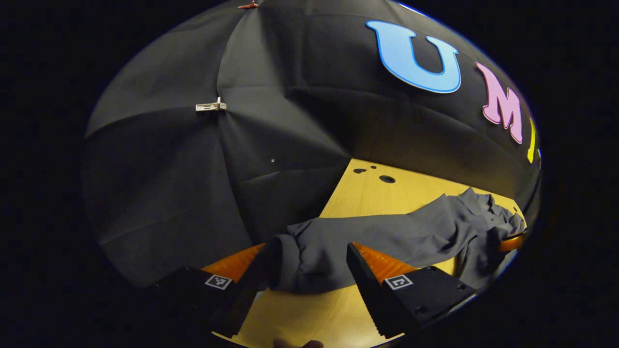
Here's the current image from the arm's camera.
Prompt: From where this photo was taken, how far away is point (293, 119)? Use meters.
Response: about 0.498 meters

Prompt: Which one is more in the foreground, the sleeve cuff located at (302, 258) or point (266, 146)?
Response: the sleeve cuff located at (302, 258)

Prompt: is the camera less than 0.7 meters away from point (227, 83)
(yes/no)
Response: yes

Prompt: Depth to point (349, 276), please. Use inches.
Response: about 6.2 inches

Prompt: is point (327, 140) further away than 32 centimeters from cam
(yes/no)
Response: yes

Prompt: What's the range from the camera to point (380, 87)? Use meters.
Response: about 0.356 meters

